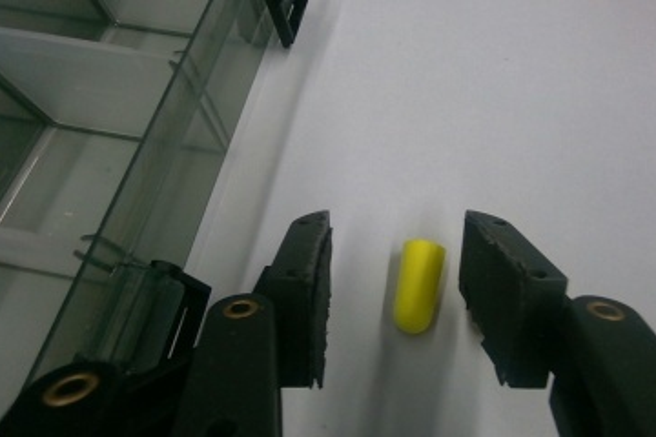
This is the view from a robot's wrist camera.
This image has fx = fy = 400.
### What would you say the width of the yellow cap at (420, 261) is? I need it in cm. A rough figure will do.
1 centimetre

